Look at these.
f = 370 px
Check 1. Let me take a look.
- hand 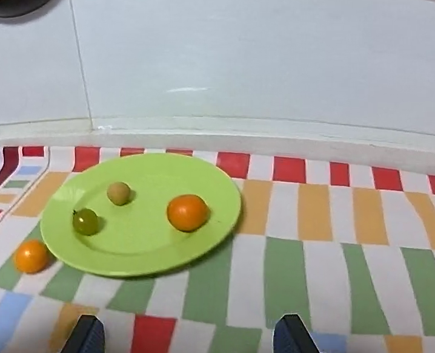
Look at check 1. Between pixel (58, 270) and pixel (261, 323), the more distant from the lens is pixel (58, 270).
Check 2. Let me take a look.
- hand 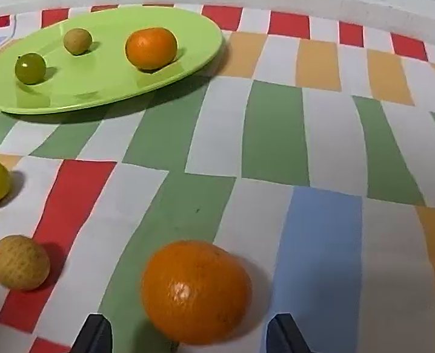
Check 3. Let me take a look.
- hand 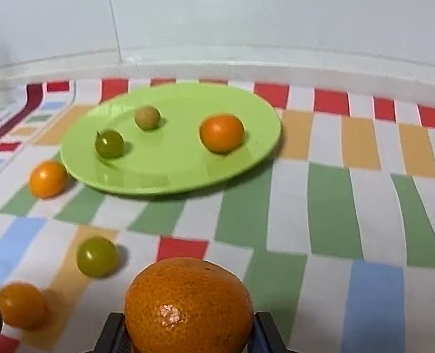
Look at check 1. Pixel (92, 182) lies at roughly 446 millimetres from the camera.
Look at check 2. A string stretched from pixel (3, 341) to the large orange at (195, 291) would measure 92 millimetres.
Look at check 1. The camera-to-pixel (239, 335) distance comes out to 273 millimetres.
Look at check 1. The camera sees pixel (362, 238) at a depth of 370 millimetres.
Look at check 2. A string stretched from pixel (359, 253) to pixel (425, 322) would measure 46 millimetres.
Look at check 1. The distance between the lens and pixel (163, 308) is 297 millimetres.
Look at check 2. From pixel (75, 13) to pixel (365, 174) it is 380 millimetres.
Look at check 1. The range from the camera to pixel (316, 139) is 474 millimetres.
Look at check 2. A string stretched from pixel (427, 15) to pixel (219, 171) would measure 331 millimetres.
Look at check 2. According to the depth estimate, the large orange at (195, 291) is 116 millimetres from the camera.
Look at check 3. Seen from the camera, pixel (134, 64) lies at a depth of 478 millimetres.
